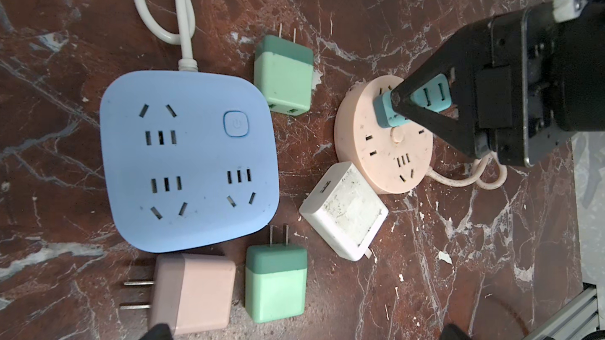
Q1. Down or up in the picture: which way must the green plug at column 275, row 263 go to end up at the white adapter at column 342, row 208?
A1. Up.

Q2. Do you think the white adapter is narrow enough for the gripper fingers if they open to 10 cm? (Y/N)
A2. Y.

